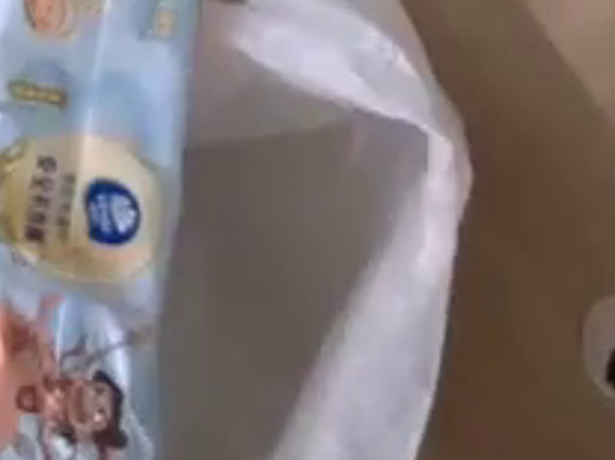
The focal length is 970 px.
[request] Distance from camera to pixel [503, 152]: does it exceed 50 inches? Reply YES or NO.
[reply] NO
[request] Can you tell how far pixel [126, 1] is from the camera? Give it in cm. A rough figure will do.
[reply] 34 centimetres
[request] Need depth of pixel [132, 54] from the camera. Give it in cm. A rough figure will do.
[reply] 34 centimetres
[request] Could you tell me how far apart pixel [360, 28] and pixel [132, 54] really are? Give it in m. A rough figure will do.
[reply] 0.09 metres
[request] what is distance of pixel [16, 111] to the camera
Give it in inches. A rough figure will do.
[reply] 12 inches
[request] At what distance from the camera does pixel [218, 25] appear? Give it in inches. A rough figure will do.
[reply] 14 inches
